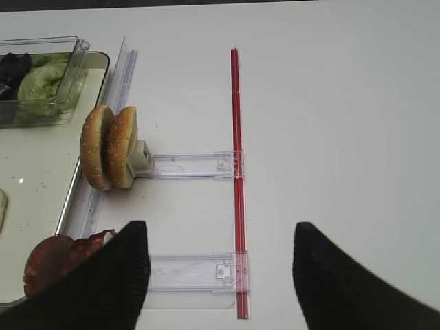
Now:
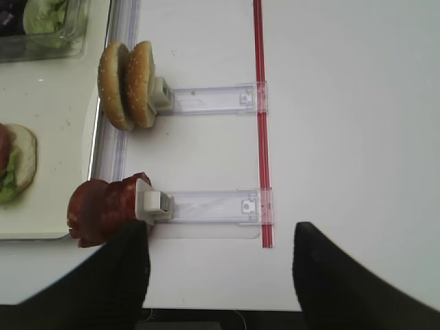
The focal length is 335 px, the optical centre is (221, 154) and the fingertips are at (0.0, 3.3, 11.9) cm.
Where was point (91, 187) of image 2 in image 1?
[56, 242]
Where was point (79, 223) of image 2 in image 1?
[37, 278]
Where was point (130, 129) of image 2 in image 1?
[106, 188]
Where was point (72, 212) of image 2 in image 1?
[31, 266]
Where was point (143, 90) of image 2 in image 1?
[124, 146]
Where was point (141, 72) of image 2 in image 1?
[124, 130]
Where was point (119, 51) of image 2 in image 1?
[105, 113]
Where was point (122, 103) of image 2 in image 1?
[101, 159]
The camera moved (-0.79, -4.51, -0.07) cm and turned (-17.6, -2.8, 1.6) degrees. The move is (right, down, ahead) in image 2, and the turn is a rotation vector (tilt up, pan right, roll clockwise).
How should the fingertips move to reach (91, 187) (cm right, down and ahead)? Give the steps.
Same point in image 1: (56, 242)
Lens distortion: small
Without the rotation = (56, 242) rotated by (17.6, 2.8, -1.6) degrees = (82, 140)
Shift in y = 140 − 187 = -47 px
Pixels from centre = 140 − 154 = -14 px
Depth = (focal length × move down − pixels from centre × move ahead) ÷ shift = (335 × (-4.51) − (-14) × (-0.07)) ÷ (-47) = (-1510.85 − 0.98) ÷ (-47) = -1511.83 ÷ (-47) = 32.2 cm
Right of the camera = (x − centre x) × depth ÷ focal length = (91 − 221) × 32.2 ÷ 335 = -12.5 cm
Down from the camera = (y − centre y) × depth ÷ focal length = (187 − 154) × 32.2 ÷ 335 = 3.2 cm
From the fingertips = (right, down, depth) − fingertips = (-12.5, 3.2, 32.2) − (0.0, 3.3, 11.9) = (-12.5, -0.1, 20.3) cm
Between the fingers? no
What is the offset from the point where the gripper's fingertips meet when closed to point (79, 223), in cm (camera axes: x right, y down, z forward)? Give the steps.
Same point in image 1: (37, 278)
Lens distortion: small
Without the rotation = (37, 278) rotated by (17.6, 2.8, -1.6) degrees = (70, 173)
Shift in y = 173 − 223 = -50 px
Pixels from centre = 173 − 154 = 19 px
Depth = (focal length × move down − pixels from centre × move ahead) ÷ shift = (335 × (-4.51) − 19 × (-0.07)) ÷ (-50) = (-1510.85 − (-1.33)) ÷ (-50) = -1509.52 ÷ (-50) = 30.2 cm
Right of the camera = (x − centre x) × depth ÷ focal length = (79 − 221) × 30.2 ÷ 335 = -12.8 cm
Down from the camera = (y − centre y) × depth ÷ focal length = (223 − 154) × 30.2 ÷ 335 = 6.2 cm
From the fingertips = (right, down, depth) − fingertips = (-12.8, 6.2, 30.2) − (0.0, 3.3, 11.9) = (-12.8, 2.9, 18.3) cm
Between the fingers? no
